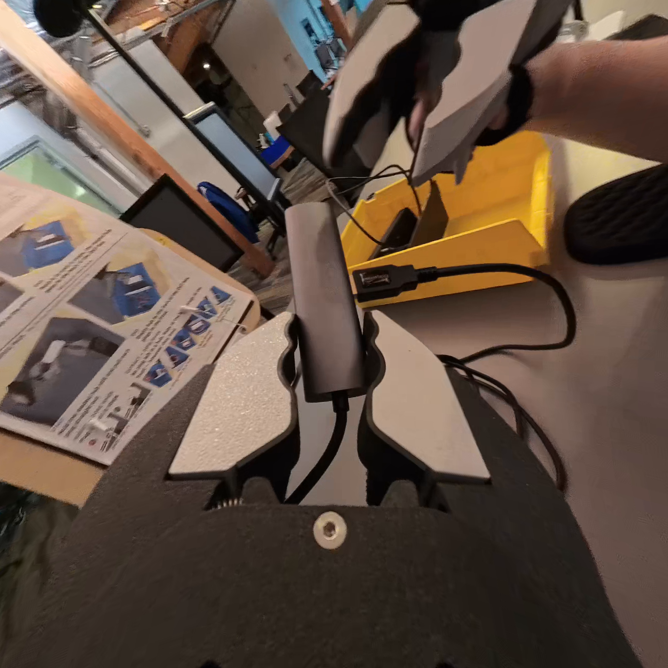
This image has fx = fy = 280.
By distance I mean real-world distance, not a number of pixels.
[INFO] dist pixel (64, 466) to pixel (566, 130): 59.3 cm.
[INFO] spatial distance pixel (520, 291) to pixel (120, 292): 52.2 cm.
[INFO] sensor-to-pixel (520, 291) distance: 34.0 cm.
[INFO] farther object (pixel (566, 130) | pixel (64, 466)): Pixel (64, 466).
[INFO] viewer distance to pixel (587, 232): 30.9 cm.
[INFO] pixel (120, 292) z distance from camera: 38.6 cm.
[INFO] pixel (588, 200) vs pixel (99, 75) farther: Pixel (99, 75).
